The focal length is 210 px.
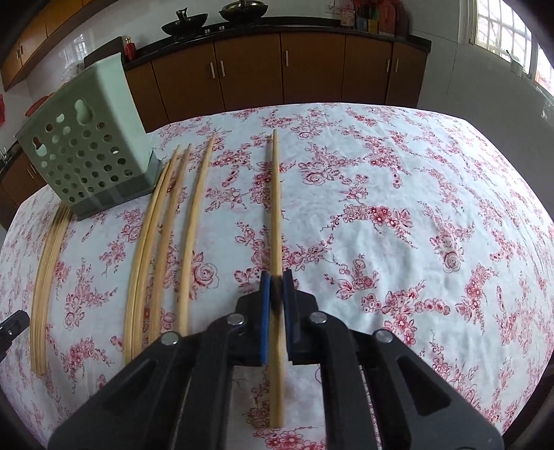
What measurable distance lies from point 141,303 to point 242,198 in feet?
0.379

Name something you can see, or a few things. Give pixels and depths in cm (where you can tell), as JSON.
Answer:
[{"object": "single chopstick", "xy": [276, 207], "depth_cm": 16.5}, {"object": "green perforated utensil holder", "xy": [82, 152]}]

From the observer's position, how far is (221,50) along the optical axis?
866 millimetres

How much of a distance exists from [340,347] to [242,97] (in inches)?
54.76

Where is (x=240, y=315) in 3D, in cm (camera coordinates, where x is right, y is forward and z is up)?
(-1.4, 8.1, -3.7)

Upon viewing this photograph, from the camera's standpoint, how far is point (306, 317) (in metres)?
0.084

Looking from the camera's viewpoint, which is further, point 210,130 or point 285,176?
point 210,130

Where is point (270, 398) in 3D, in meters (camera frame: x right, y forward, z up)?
(-0.003, 0.088, -0.094)

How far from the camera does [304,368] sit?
0.098 m

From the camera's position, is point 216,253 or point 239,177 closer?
point 216,253

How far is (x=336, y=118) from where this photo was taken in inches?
10.46

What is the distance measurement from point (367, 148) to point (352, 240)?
132 mm

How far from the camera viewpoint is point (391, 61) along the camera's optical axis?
99.3cm

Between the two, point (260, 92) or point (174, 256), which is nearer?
point (174, 256)

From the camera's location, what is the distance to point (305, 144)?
0.222m

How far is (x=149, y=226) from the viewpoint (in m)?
0.158

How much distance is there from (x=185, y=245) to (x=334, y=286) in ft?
0.350

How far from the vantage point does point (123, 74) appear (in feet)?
0.385
